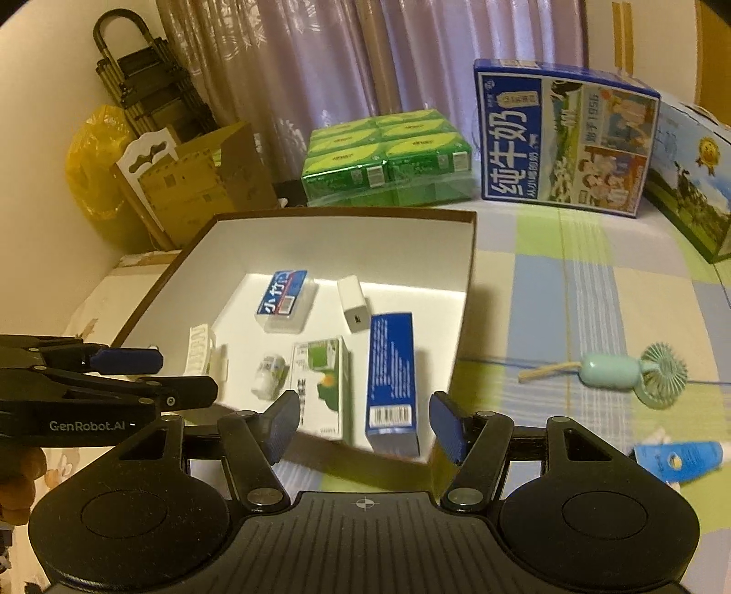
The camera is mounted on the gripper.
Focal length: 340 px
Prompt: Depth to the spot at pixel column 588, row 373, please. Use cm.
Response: 28.4 cm or so.

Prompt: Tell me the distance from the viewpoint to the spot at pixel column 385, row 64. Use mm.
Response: Estimated at 1089 mm.

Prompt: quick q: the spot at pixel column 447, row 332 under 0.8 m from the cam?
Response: yep

